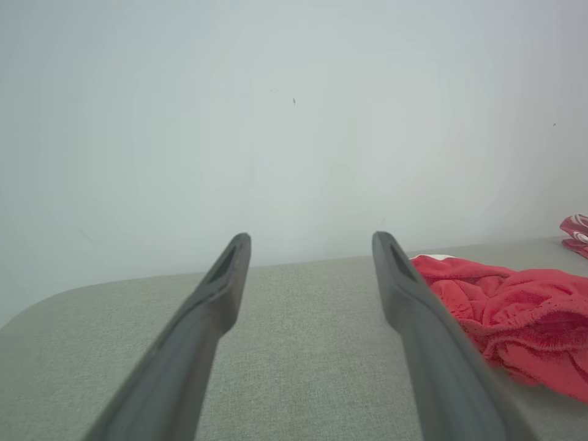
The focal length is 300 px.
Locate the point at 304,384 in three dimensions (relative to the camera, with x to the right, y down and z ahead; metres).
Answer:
(0.009, 0.146, 0.257)

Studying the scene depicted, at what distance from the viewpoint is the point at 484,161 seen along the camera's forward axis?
620 millimetres

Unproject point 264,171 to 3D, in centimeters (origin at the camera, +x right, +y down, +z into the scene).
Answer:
(-5.5, -9.4, 57.6)

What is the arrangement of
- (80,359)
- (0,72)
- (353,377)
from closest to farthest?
(353,377), (80,359), (0,72)

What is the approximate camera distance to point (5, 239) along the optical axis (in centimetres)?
56.8

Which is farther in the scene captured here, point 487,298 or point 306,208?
point 306,208

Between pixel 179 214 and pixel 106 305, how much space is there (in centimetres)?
22.5

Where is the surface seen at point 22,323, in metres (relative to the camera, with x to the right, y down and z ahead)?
(-0.359, 0.137, 0.388)

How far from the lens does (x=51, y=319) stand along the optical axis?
1.273ft

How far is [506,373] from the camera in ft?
0.810

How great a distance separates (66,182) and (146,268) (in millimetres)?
210

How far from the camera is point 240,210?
23.44 inches

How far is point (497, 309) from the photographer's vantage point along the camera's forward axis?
0.808ft

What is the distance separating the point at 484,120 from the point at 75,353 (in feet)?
2.524

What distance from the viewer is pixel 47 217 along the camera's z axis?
0.563 m

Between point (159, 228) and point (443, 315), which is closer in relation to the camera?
point (443, 315)

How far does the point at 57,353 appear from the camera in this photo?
321 mm

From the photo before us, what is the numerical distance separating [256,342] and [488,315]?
22.2 centimetres

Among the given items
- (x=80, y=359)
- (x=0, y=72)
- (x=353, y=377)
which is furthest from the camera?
(x=0, y=72)

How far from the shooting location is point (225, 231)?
0.605m

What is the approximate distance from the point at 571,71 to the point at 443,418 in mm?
833

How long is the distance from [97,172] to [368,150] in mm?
503

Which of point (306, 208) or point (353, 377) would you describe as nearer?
point (353, 377)
